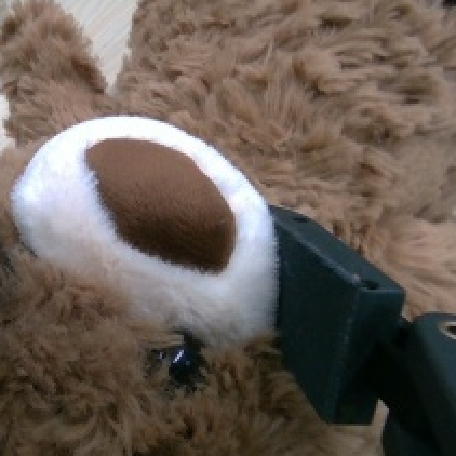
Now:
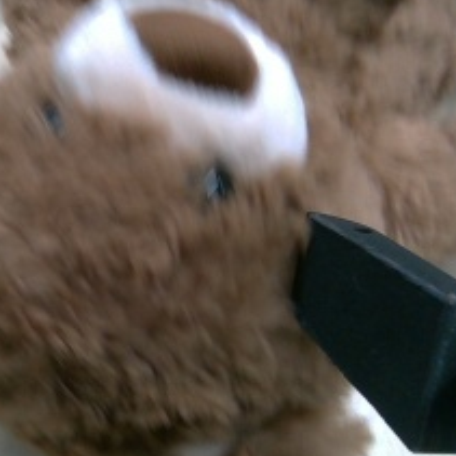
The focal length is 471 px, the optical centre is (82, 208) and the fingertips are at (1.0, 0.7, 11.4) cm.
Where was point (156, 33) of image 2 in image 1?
[118, 180]
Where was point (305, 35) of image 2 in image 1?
[309, 138]
